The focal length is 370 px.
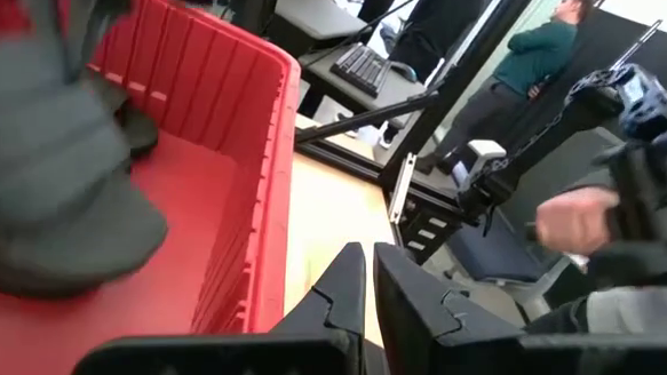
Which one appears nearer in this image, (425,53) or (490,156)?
(490,156)

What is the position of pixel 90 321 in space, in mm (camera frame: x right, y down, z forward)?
(-228, 127, 346)

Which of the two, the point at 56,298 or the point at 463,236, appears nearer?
the point at 56,298

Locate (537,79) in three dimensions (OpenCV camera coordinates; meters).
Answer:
(1.585, -0.841, 2.865)

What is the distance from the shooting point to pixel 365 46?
142.7 centimetres

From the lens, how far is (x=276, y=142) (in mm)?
346

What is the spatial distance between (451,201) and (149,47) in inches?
28.08

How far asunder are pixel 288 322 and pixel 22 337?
372mm

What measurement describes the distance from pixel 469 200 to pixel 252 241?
759 mm

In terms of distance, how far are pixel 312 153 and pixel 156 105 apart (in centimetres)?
32.1

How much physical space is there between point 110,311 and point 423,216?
2.231 ft

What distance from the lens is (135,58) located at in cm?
52.3

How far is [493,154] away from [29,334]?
177.5cm

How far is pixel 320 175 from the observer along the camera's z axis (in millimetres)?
753

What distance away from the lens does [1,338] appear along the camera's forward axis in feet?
0.997

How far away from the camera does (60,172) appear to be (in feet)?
0.707

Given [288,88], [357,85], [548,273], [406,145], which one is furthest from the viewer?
[548,273]

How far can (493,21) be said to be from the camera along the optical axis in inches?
25.46

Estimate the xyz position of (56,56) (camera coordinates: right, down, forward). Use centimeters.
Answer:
(-16.1, -7.6, 21.5)

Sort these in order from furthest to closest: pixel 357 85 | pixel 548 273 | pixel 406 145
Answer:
pixel 548 273
pixel 357 85
pixel 406 145

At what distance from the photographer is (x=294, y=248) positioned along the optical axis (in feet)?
1.840

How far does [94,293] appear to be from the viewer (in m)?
0.366

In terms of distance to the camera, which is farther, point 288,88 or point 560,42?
point 560,42
